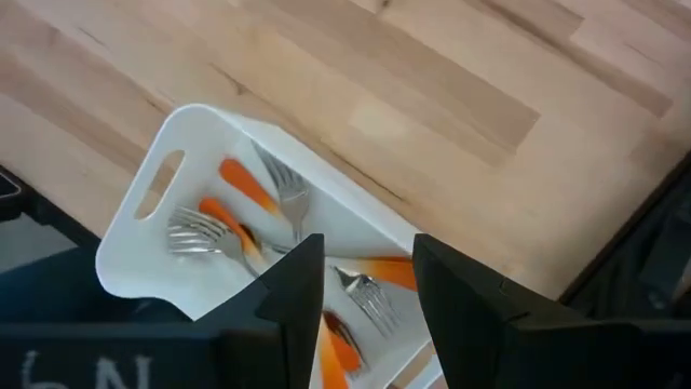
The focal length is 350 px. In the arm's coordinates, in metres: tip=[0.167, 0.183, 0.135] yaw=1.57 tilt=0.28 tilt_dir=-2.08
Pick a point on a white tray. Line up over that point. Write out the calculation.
White tray: pixel (195, 113)
Spot straight below the gripper: (410, 175)
Gap right in the image ≈ -0.113 m
Gap up in the image ≈ 0.042 m
Image right, in the arm's axes = (cos(yaw), sin(yaw)) = (cos(1.57), sin(1.57)) = (0.001, 1.000)
Image up, in the arm's axes = (-sin(yaw), cos(yaw)) = (-1.000, 0.001)
Move = gap right × image right + gap up × image up = -0.113 × (0.001, 1.000) + 0.042 × (-1.000, 0.001) = (-0.042, -0.113) m
New position = tip + move = (0.167, 0.183) + (-0.042, -0.113) = (0.125, 0.070) m
Length of the move = √((-0.042)² + (-0.113)²) = 0.121 m
Lined up before moving (within 0.02 m)? 0.121 ≥ 0.02, so no
